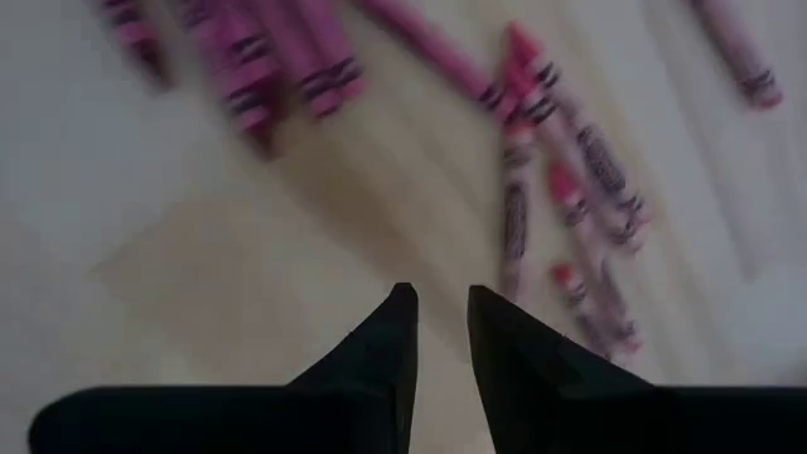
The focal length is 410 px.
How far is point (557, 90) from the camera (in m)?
0.148
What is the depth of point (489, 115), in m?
0.147
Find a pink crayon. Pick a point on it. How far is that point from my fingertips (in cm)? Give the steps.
Where the fingertips would meet: at (448, 298), depth ≈ 10.9 cm
Pink crayon: at (749, 67), depth ≈ 15.8 cm
Forward = object depth − fingertip depth = 15.8 − 10.9 = 4.9 cm
Right of the fingertips ≈ 12.2 cm
Down from the fingertips ≈ -8.1 cm
Distance = √(forward² + right² + down²) = √(4.9² + 12.2² + (-8.1)²) = 15.4 cm
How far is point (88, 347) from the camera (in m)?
0.142
